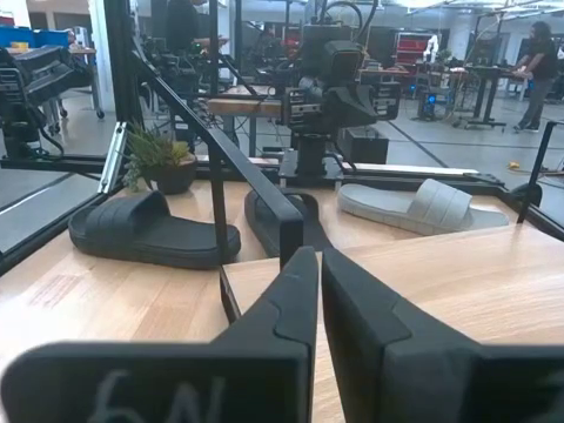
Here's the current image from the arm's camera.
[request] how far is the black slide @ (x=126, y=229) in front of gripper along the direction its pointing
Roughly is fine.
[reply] About 32 cm.
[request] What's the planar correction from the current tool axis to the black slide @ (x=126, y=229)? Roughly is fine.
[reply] Left by 20 cm; down by 12 cm.
